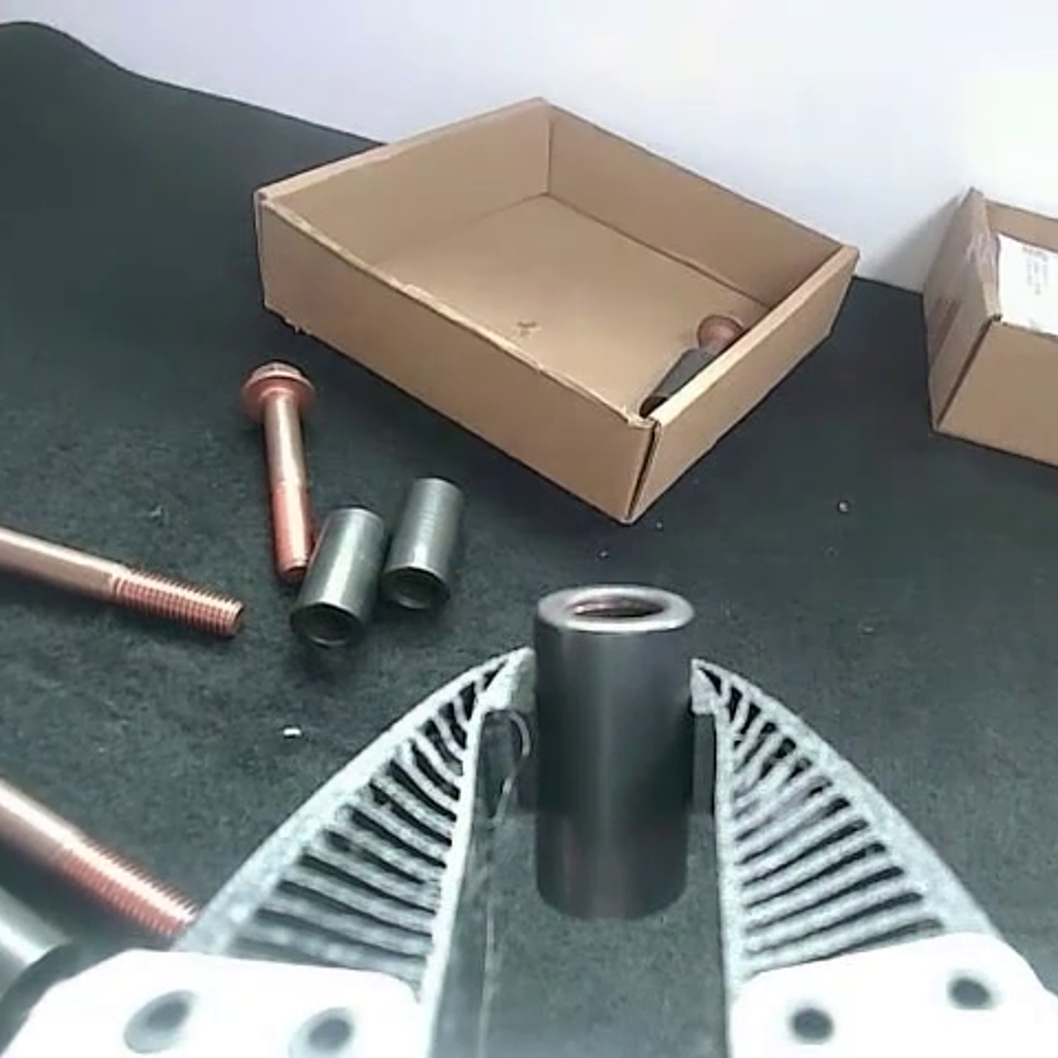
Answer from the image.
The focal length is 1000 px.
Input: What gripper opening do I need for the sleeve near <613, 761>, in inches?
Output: ~0.8 inches
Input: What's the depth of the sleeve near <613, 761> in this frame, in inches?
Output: ~4.6 inches
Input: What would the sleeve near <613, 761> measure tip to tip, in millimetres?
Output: ~40 millimetres
